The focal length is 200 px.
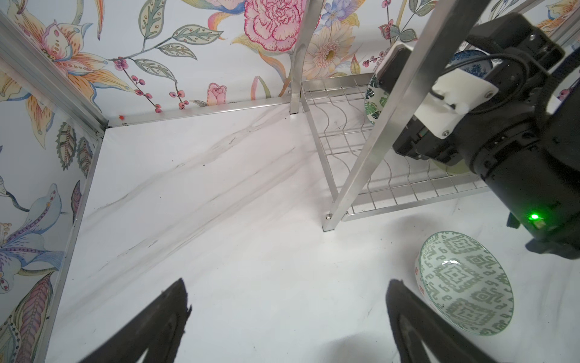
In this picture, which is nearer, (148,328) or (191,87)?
(148,328)

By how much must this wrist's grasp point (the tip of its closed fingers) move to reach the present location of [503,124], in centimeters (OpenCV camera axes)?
(17.5, -9.0, 7.0)

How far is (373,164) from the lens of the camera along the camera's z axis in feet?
0.63

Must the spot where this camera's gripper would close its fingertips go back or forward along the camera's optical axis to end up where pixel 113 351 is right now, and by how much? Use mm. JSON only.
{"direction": "back", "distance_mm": 35}

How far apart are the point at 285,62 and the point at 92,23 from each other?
0.35 metres

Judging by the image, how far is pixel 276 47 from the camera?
1.442 feet

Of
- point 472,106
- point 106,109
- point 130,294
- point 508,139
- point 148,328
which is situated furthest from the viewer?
point 106,109

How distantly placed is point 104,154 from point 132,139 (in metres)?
0.06

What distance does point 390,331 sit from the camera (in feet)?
0.96

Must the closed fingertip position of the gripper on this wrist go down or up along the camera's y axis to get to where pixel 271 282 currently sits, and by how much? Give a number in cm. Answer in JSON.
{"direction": "down", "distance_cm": 10.3}

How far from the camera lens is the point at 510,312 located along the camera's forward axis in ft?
0.86

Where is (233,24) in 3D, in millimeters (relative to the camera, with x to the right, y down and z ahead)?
(-102, -271, 387)

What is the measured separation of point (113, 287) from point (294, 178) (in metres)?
0.33

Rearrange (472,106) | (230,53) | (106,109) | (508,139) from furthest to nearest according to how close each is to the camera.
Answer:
(106,109) > (230,53) > (472,106) > (508,139)

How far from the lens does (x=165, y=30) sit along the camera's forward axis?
0.37 m

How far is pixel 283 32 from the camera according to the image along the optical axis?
0.42 meters

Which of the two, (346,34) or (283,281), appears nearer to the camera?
(283,281)

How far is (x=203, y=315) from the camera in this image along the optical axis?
0.29m

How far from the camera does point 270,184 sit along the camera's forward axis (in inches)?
15.53

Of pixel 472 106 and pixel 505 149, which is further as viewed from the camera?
pixel 472 106

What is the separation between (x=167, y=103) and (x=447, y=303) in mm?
654

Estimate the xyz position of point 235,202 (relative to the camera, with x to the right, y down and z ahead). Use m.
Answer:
(-0.095, 0.044, 0.376)

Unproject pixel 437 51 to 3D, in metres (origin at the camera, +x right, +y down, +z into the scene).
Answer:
(0.078, -0.061, 0.105)

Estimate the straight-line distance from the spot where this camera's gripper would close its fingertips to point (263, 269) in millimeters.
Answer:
250

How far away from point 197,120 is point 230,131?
84 millimetres

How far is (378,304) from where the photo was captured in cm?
30.8

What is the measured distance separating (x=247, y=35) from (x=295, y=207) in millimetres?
334
